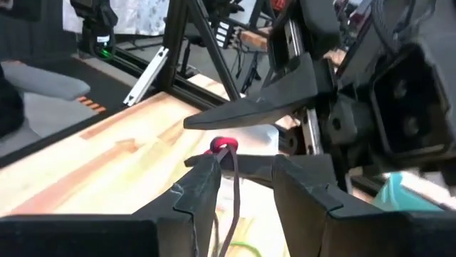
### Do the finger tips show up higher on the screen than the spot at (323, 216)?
yes

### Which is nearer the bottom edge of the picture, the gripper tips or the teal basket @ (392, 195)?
the teal basket @ (392, 195)

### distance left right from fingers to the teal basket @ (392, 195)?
right by 26 centimetres

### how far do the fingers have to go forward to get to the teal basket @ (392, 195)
22 centimetres

